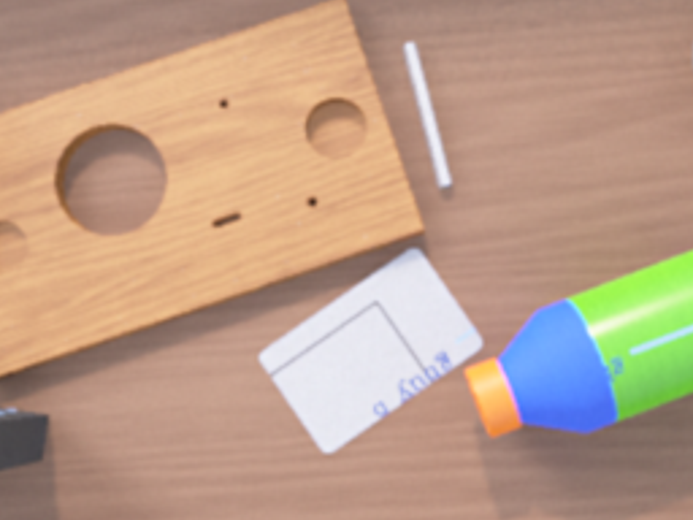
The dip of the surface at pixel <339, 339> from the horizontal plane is 0 degrees.
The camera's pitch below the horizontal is 81 degrees.
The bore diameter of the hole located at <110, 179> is 50 millimeters.
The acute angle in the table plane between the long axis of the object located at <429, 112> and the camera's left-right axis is 76 degrees.
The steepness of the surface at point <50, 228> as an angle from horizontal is 0 degrees.
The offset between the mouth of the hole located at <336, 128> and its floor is 7 millimeters.
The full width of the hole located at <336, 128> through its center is 27 millimeters.
